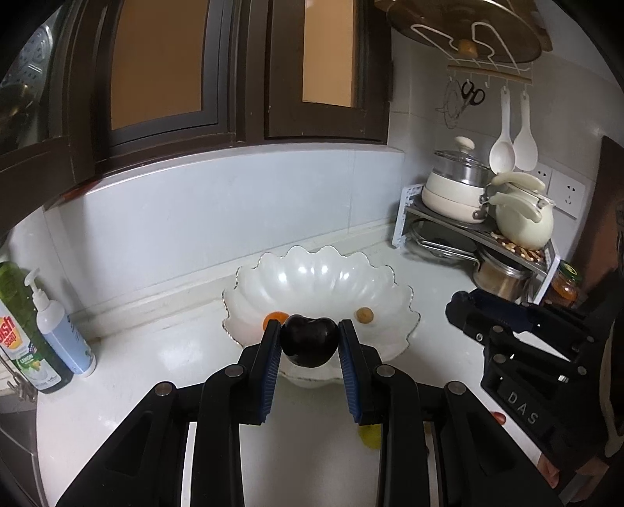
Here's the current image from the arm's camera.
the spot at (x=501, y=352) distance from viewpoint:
3.4 in.
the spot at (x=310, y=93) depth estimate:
16.1 in.
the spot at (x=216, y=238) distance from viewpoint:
15.0 in.
